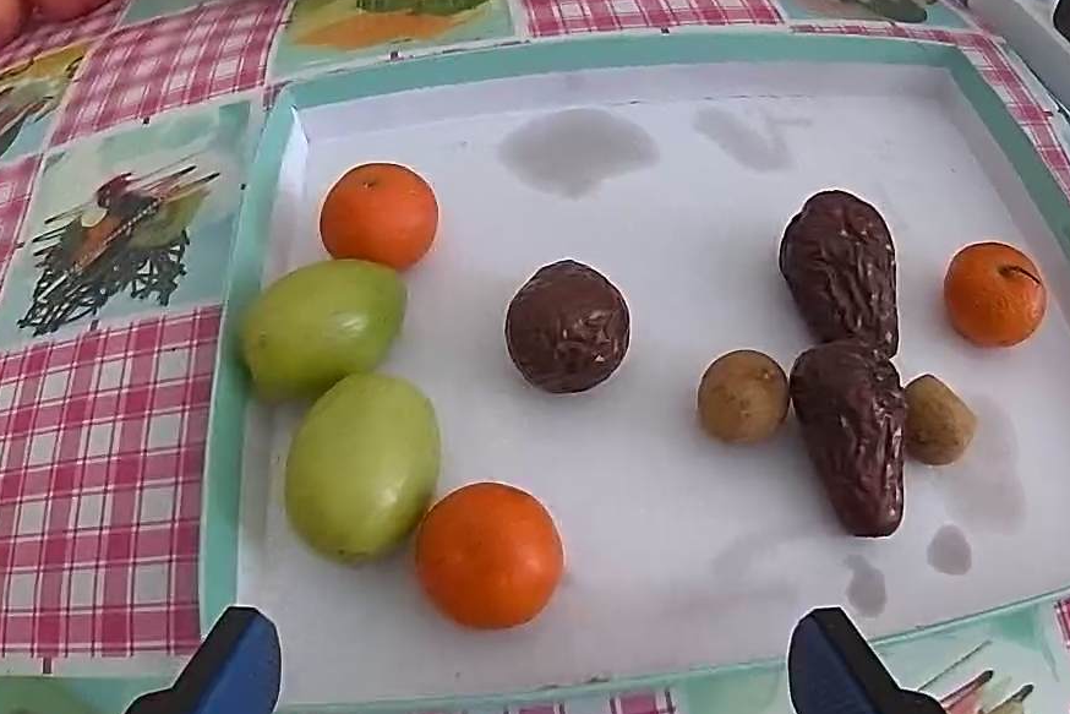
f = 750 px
1. In a smallest-to-largest lineup, would putting the green apple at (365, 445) after the white tray at (699, 550) be a mistake?
A: no
B: yes
B: yes
2. Suppose someone exchanges the positions of the round dark wrinkled fruit at (569, 319) and the green apple; where would the round dark wrinkled fruit at (569, 319) sit relative to the green apple in the photo, right or left?
A: left
B: right
A: left
3. Viewed from the camera, which direction does the round dark wrinkled fruit at (569, 319) move if it trades places with the green apple: right or left?
A: right
B: left
B: left
4. Which item needs a wide doorway for the arm to carry it through, the green apple or the white tray at (699, 550)?
A: the white tray
B: the green apple
A: the white tray
5. Would someone who claims the white tray at (699, 550) lies right of the image centre be mistaken?
A: yes
B: no
B: no
